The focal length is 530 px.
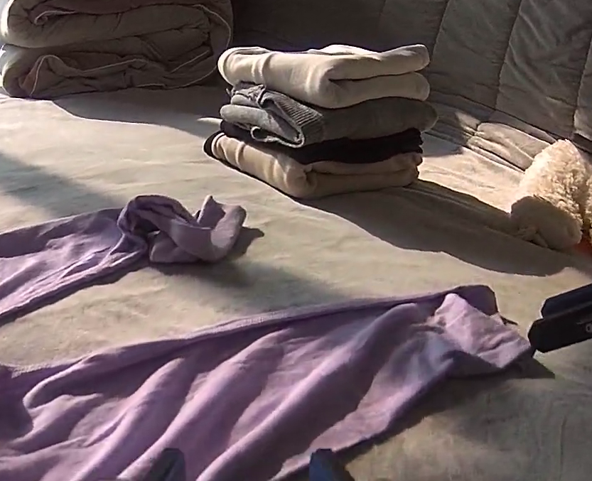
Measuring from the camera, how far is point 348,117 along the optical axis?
1.679ft

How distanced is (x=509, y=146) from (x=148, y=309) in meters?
0.64

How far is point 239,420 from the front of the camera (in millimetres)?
222

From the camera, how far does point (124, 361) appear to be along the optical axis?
0.24 metres

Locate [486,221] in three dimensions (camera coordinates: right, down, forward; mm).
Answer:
(206, -26, 552)

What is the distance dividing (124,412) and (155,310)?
0.10m

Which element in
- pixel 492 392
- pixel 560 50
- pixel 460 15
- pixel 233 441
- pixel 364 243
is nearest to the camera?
pixel 233 441

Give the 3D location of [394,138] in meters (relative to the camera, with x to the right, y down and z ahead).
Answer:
(0.108, -0.114, 0.571)

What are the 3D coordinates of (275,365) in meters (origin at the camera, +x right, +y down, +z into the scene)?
(-0.010, 0.063, 0.263)

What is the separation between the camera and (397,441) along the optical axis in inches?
8.83

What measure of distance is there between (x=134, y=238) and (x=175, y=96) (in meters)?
0.67

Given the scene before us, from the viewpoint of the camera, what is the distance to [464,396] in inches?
10.40

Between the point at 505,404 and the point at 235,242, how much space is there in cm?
22.9

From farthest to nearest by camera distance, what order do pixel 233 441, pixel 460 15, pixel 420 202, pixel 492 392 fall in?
pixel 460 15, pixel 420 202, pixel 492 392, pixel 233 441

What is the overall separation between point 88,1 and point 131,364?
94.4 cm

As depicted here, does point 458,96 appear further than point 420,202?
Yes

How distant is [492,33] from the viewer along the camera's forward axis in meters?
0.81

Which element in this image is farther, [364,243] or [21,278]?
[364,243]

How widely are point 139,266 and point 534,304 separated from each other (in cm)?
29.5

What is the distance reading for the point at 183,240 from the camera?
0.34 meters

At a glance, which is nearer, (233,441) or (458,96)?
(233,441)

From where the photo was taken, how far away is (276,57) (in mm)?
517

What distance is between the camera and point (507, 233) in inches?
20.92
